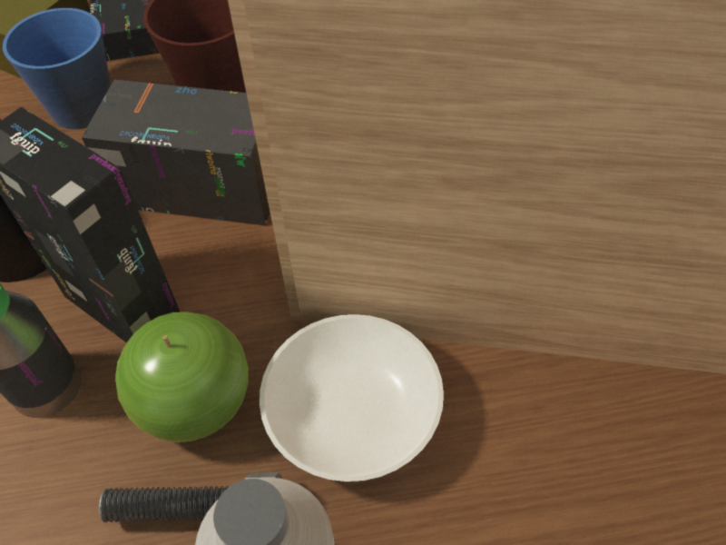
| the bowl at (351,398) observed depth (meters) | 0.499 |
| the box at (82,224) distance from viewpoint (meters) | 0.413 |
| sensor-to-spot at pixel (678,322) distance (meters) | 0.467 |
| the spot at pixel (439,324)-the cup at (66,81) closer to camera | spot at pixel (439,324) |
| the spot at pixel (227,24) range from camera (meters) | 0.679 |
